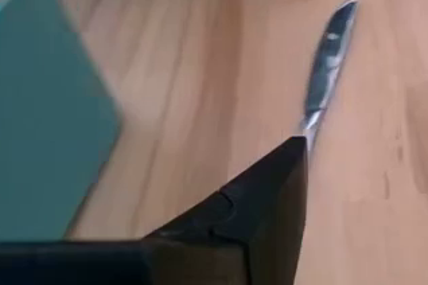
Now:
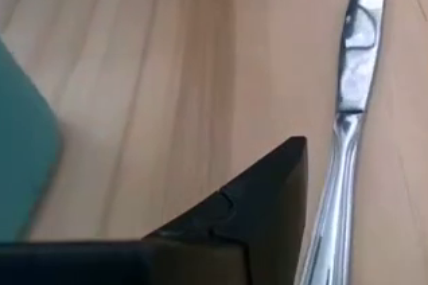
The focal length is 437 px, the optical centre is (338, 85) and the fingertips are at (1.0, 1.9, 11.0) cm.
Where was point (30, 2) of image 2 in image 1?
[98, 21]
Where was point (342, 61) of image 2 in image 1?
[312, 78]
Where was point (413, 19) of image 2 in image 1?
[368, 46]
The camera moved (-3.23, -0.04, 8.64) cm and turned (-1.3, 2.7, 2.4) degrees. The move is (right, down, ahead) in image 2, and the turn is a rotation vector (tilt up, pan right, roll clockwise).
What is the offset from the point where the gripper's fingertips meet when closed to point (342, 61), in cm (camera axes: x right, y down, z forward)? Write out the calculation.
Same point in image 1: (312, 78)
Lens distortion: small
Corrected for the turn = (312, 78) rotated by (1.3, -2.7, -2.4) degrees = (291, 70)
Shift in x = 291 − 342 = -51 px
Pixels from centre = 291 − 338 = -47 px
Depth = (focal length × move right − pixels from centre × move ahead) / shift = (437 × (-3.23) − (-47) × 8.64) / (-51) = (-1411.51 − (-406.08)) / (-51) = -1005.43 / (-51) = 19.7 cm
Right of the camera = (x − centre x) × depth / focal length = (342 − 338) × 19.7 / 437 = 0.2 cm
Down from the camera = (y − centre y) × depth / focal length = (61 − 85) × 19.7 / 437 = -1.1 cm
Offset = (right, down, depth) − fingertips = (0.2, -1.1, 19.7) − (1.0, 1.9, 11.0) = (-0.8, -3.0, 8.7) cm
Between the fingers? no
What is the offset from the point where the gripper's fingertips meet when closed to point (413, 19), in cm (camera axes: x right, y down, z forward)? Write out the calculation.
Same point in image 1: (368, 46)
Lens distortion: small
Corrected for the turn = (368, 46) rotated by (1.3, -2.7, -2.4) degrees = (346, 35)
Shift in x = 346 − 413 = -67 px
Pixels from centre = 346 − 338 = 8 px
Depth = (focal length × move right − pixels from centre × move ahead) / shift = (437 × (-3.23) − 8 × 8.64) / (-67) = (-1411.51 − 69.12) / (-67) = -1480.63 / (-67) = 22.1 cm
Right of the camera = (x − centre x) × depth / focal length = (413 − 338) × 22.1 / 437 = 3.8 cm
Down from the camera = (y − centre y) × depth / focal length = (19 − 85) × 22.1 / 437 = -3.3 cm
Offset = (right, down, depth) − fingertips = (3.8, -3.3, 22.1) − (1.0, 1.9, 11.0) = (2.8, -5.2, 11.1) cm
Between the fingers? no
